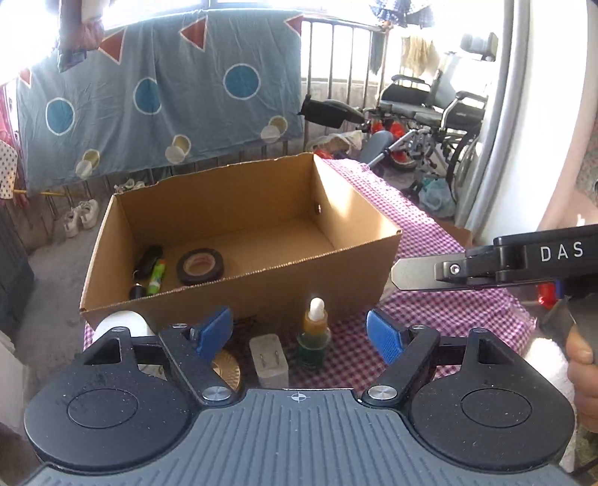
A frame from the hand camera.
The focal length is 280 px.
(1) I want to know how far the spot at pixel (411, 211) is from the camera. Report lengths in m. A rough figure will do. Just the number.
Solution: 0.48
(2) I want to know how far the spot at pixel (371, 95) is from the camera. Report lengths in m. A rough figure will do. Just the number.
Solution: 1.69
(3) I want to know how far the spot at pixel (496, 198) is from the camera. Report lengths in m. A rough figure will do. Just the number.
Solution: 0.99
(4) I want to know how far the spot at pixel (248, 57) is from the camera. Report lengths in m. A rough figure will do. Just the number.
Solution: 1.23
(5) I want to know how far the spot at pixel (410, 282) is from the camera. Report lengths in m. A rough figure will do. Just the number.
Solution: 0.14
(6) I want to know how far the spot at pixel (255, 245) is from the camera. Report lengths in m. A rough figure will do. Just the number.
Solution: 0.40
